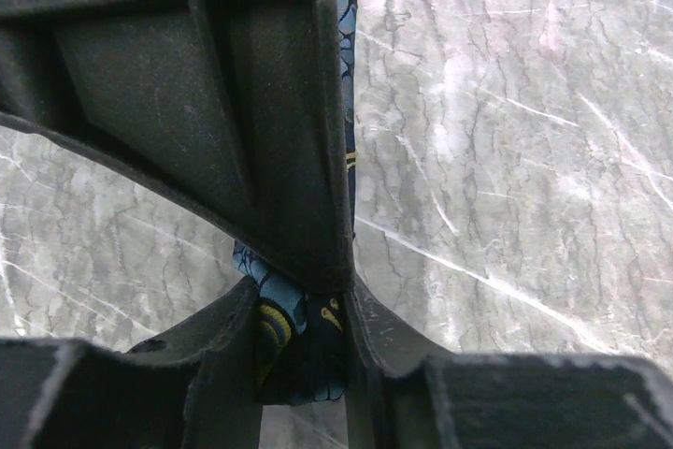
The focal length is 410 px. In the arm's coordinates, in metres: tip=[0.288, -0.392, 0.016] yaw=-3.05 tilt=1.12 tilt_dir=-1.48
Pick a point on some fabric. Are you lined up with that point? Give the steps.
Fabric: at (300, 339)
Spot straight below the gripper: (308, 274)
Error right in the picture ≈ 0.000 m
Error up in the picture ≈ -0.022 m
Picture right, in the arm's axes = (cos(yaw), sin(yaw)) = (cos(-3.05), sin(-3.05)) = (-0.996, -0.091)
Picture up, in the arm's axes = (-sin(yaw), cos(yaw)) = (0.091, -0.996)
Move = error right · picture right + error up · picture up = 0.000 · (-0.996, -0.091) + (-0.022) · (0.091, -0.996) = (-0.002, 0.022) m
Goal = tip + move = (0.288, -0.392) + (-0.002, 0.022) = (0.286, -0.370) m
Length of the move = √((-0.002)² + 0.022²) = 0.022 m
Lined up (within 0.02 m)? 0.022 ≥ 0.02, so no
